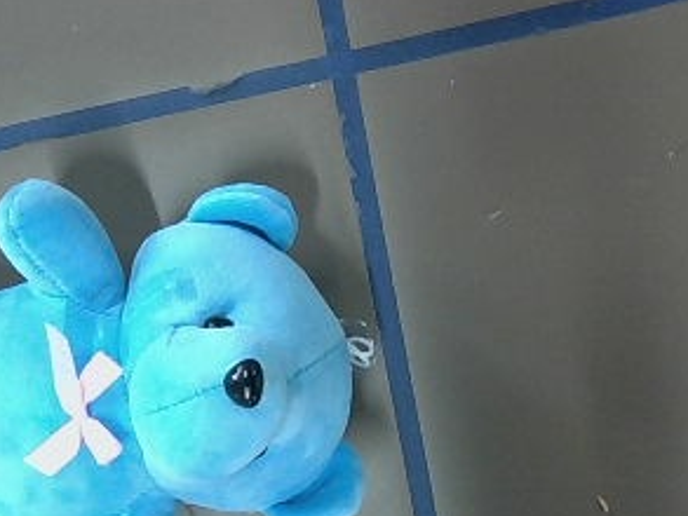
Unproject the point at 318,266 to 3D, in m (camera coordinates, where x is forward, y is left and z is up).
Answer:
(0.459, 0.011, -0.004)

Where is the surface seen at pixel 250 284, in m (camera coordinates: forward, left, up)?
(0.405, 0.035, -0.010)

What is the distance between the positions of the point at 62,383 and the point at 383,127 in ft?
0.55

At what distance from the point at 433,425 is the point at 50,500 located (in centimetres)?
16.3

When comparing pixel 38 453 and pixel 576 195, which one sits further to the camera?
pixel 576 195

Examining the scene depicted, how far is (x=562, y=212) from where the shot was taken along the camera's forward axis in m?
0.46

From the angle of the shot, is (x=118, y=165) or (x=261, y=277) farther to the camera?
(x=118, y=165)

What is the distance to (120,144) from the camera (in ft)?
1.50

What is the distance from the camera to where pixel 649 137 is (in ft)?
1.49

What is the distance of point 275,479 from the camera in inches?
15.87

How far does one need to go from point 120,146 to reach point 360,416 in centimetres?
15.4

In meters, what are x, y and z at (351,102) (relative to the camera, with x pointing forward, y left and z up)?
(0.455, -0.002, 0.064)

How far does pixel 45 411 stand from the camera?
0.41m

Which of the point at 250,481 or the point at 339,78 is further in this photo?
the point at 339,78

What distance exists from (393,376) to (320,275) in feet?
0.17

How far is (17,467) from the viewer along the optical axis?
16.10 inches

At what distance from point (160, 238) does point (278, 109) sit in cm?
7.8

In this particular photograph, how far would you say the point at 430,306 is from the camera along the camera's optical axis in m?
0.46

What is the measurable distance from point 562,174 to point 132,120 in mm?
179

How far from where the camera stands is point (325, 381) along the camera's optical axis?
413mm

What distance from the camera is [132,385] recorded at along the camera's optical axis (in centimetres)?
39.6
